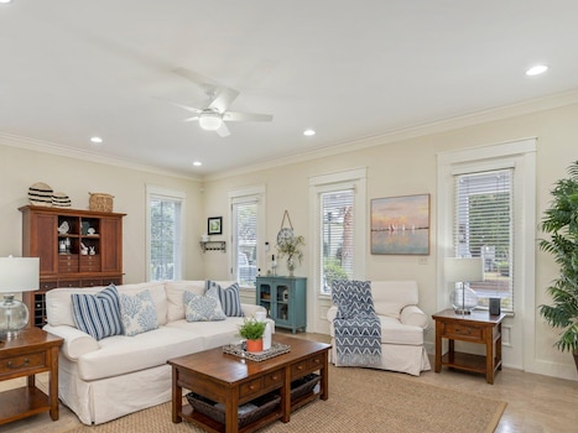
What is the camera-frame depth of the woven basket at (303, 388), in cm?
307.1
